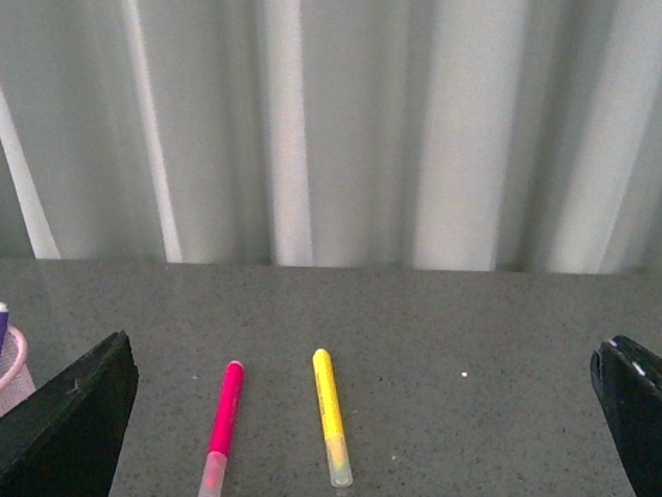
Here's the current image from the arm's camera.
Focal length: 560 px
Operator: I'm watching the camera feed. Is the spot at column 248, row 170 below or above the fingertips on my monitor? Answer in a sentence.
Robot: In the picture, the spot at column 248, row 170 is above the fingertips.
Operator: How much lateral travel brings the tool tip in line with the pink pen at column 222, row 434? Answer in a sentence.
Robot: Lining my fingers up with the pink pen at column 222, row 434 takes a sideways move of 7.6 cm to the left.
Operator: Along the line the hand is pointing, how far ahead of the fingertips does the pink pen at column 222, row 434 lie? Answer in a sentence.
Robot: In the gripper's forward direction, the gap from the tips to the pink pen at column 222, row 434 measures 21.6 cm.
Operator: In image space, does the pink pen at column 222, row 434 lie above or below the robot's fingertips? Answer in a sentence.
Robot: The pink pen at column 222, row 434 appears below the robot's fingertips in the image.
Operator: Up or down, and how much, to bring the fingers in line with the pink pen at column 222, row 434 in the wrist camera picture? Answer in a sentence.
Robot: In the gripper's own frame, the pink pen at column 222, row 434's up/down displacement from the approach line is 28.3 cm down.
